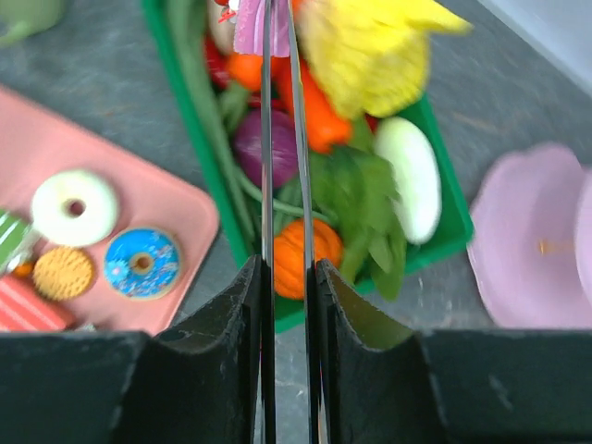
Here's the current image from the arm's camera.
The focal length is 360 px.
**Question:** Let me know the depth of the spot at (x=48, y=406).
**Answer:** 3.1 cm

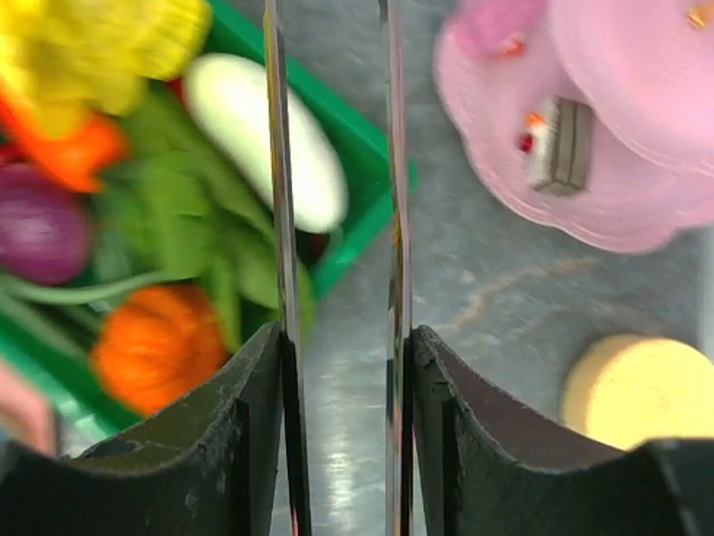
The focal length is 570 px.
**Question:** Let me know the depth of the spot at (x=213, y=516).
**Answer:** 6.9 cm

